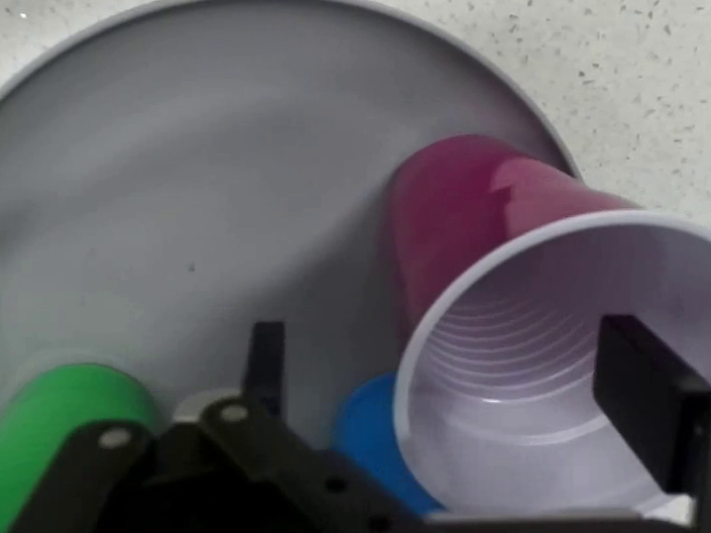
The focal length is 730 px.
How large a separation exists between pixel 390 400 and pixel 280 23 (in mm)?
143

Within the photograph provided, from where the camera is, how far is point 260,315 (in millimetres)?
281

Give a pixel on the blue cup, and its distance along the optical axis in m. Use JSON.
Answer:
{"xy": [376, 426], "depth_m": 0.274}

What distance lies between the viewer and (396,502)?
0.303 ft

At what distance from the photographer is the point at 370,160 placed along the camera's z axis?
0.866 ft

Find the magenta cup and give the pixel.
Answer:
(532,308)

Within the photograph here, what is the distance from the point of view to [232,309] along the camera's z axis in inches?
10.94

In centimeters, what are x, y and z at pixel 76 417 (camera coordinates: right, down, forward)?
(-9.5, 5.2, 24.1)

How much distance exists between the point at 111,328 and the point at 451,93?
0.15 m

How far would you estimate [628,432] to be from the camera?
6.00 inches

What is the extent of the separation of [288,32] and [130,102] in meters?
0.06

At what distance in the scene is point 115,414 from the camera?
0.832ft

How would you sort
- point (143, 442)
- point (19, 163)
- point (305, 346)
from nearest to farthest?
point (143, 442)
point (19, 163)
point (305, 346)

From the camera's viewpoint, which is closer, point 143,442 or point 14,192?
point 143,442

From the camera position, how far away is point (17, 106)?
23.4cm

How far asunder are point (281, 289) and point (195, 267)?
1.32 inches

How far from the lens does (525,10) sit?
0.26 metres

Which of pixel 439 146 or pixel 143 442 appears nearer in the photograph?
pixel 143 442

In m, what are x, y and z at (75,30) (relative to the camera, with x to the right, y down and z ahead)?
(-0.090, -0.076, 0.232)
